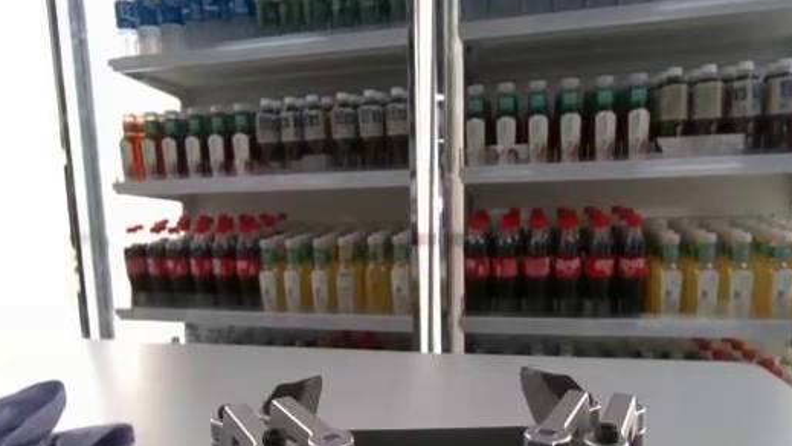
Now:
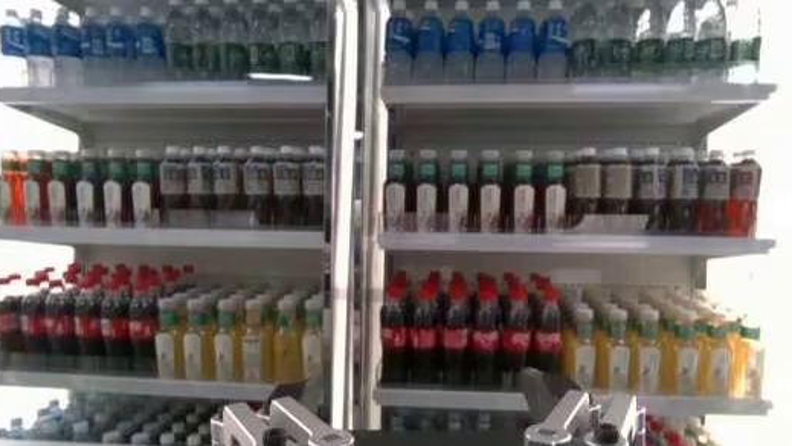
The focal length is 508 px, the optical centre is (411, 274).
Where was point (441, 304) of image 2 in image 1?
[522, 237]
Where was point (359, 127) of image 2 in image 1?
[436, 66]
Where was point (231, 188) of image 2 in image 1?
[320, 134]
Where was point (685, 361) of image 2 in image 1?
[781, 284]
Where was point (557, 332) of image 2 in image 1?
[642, 257]
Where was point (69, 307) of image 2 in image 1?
[185, 251]
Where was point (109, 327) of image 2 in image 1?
[219, 267]
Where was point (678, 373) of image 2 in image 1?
[773, 296]
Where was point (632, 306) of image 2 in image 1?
[722, 230]
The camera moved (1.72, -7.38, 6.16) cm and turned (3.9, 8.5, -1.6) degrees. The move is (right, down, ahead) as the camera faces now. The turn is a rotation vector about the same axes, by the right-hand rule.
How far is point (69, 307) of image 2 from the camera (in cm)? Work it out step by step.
Match in image 1: (185, 251)
Lens distortion: small
With the camera's turn undone = (185, 251) rotated by (-3.9, -8.5, 1.6) degrees = (88, 277)
Parallax in y = 277 - 307 = -30 px
Pixels from centre = 277 - 274 = 3 px
Depth = (focal length * move down - pixels from centre * move ahead) / parallax = (508 * (-7.38) - 3 * 6.16) / (-30) = (-3749.04 - 18.48) / (-30) = -3767.52 / (-30) = 125.6 cm
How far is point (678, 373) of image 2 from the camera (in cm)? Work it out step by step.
Match in image 1: (773, 296)
Lens distortion: small
With the camera's turn undone = (773, 296) rotated by (-3.9, -8.5, 1.6) degrees = (670, 336)
Parallax in y = 336 - 373 = -37 px
Pixels from centre = 336 - 274 = 62 px
Depth = (focal length * move down - pixels from centre * move ahead) / parallax = (508 * (-7.38) - 62 * 6.16) / (-37) = (-3749.04 - 381.92) / (-37) = -4130.96 / (-37) = 111.6 cm
